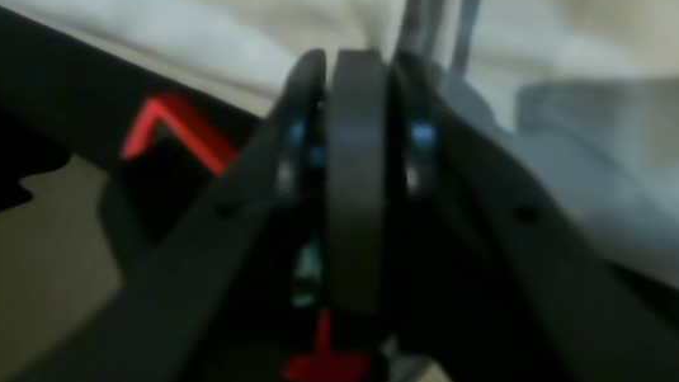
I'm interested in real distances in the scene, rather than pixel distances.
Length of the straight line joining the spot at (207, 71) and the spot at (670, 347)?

Approx. 12cm.

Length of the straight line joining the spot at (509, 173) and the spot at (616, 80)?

Approx. 3cm.

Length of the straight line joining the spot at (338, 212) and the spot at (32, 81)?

Approx. 14cm.

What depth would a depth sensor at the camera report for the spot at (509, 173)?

Approx. 9cm.

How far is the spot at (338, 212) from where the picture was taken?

Approx. 9cm.

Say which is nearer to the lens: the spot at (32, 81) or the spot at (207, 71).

The spot at (207, 71).

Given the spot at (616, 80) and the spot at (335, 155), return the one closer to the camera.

The spot at (335, 155).

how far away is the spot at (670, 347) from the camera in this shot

Approx. 6cm.

